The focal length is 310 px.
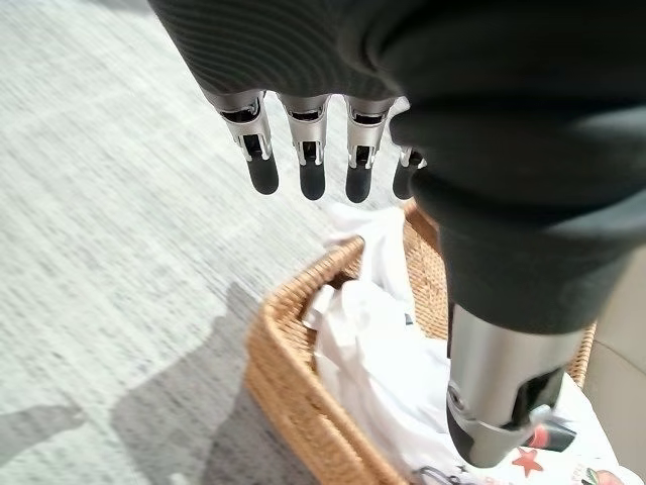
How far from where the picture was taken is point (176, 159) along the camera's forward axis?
57.5cm

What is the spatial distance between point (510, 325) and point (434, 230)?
453 millimetres

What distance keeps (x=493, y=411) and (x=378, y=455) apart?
0.171m

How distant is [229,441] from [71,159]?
1.656 ft

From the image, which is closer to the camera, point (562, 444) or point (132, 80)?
point (562, 444)

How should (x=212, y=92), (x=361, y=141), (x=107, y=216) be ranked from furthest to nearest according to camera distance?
(x=107, y=216) > (x=361, y=141) > (x=212, y=92)

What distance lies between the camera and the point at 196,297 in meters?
0.461

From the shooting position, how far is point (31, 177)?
47.6 cm

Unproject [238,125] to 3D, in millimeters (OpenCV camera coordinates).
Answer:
(-36, -53, 124)

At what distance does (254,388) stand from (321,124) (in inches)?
13.30

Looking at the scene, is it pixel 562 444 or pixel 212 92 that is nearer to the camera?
pixel 212 92

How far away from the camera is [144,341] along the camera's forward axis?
1.355 feet

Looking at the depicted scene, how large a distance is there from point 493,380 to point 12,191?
64.7cm

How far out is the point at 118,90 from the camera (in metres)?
0.612

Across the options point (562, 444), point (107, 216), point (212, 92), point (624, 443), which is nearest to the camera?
point (212, 92)

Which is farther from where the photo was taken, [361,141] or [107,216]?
[107,216]

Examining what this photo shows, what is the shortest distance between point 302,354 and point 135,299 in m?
0.264

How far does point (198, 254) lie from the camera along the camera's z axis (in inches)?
19.52

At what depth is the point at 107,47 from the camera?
2.162 ft

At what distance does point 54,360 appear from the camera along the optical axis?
0.374 m

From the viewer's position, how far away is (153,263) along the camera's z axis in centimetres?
46.7

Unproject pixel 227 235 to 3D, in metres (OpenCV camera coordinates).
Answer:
(-0.172, -0.042, 0.529)

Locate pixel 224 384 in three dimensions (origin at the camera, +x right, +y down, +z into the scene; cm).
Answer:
(-13.9, 16.4, 41.6)
